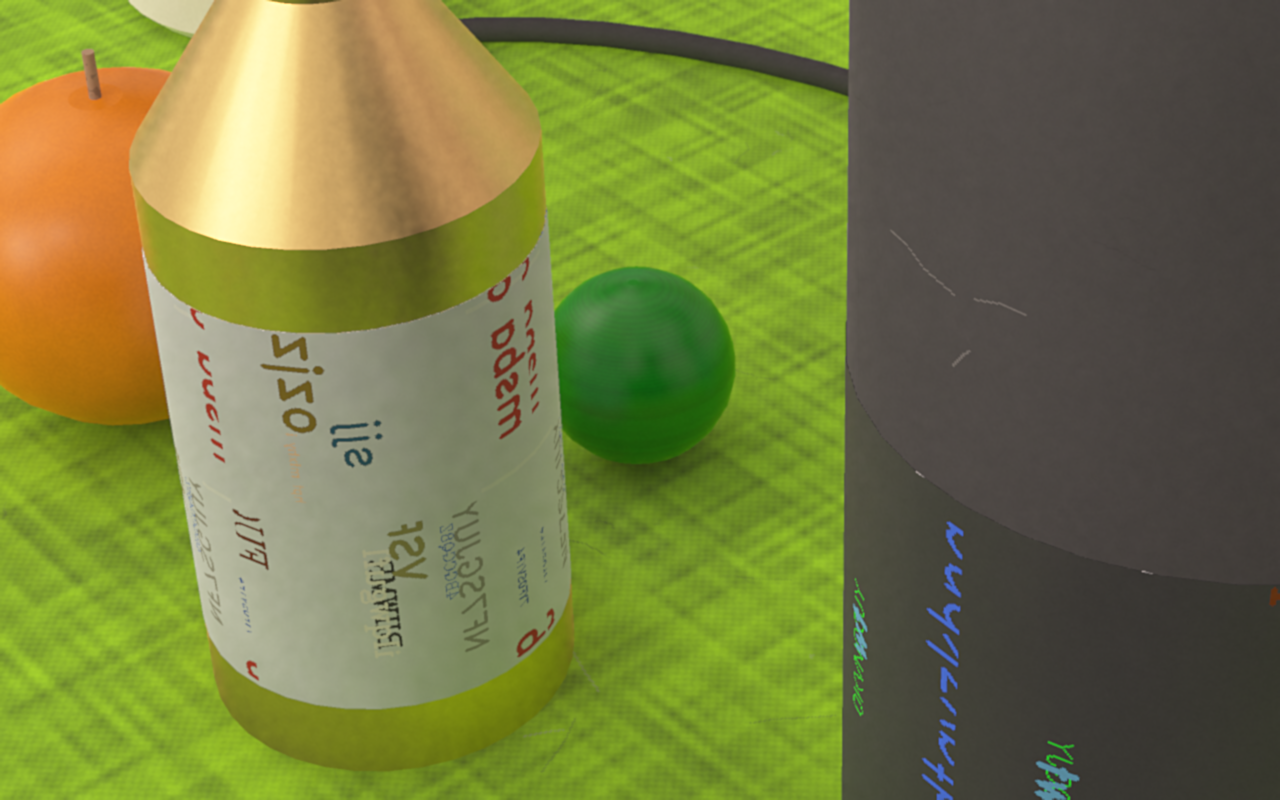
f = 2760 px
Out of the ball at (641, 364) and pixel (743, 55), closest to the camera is the ball at (641, 364).
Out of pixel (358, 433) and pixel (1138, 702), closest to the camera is pixel (1138, 702).
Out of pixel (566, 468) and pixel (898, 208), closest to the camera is pixel (898, 208).
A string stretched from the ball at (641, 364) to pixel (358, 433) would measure 100 millimetres.
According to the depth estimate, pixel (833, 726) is 496 millimetres from the camera.
